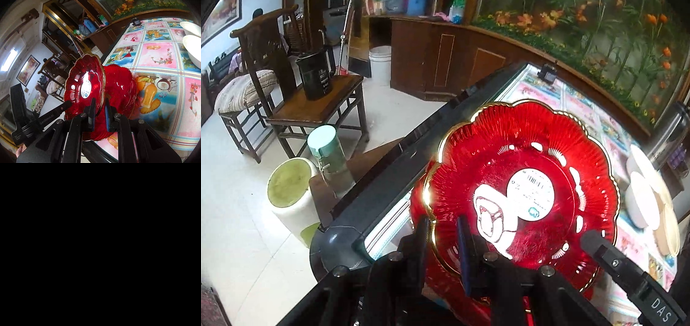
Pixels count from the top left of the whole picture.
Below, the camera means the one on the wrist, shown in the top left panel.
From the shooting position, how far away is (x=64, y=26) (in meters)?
1.56

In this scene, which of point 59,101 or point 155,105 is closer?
point 155,105

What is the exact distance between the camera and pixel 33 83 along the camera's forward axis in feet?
10.69

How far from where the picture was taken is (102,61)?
1.178 ft

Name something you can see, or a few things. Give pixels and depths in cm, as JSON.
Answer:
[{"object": "bright fruit-pattern cloth", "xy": [157, 56], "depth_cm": 17.6}]

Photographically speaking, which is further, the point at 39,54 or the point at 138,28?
the point at 39,54

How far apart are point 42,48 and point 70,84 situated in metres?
5.12

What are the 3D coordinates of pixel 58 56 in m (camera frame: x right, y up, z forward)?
(-2.408, 1.523, 3.927)

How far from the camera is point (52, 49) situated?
373.0 centimetres

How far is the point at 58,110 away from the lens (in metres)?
0.13

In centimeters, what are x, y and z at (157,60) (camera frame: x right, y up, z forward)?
(16.7, 6.0, 16.8)

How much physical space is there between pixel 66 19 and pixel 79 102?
231.0cm

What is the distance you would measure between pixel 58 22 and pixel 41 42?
3119 mm

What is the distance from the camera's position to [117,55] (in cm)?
30.6

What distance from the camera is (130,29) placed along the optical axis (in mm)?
401

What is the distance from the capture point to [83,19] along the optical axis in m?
1.36

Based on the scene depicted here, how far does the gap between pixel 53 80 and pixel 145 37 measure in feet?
3.83

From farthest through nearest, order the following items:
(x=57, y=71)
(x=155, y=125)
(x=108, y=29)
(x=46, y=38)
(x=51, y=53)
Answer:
(x=51, y=53) > (x=46, y=38) > (x=108, y=29) > (x=57, y=71) > (x=155, y=125)
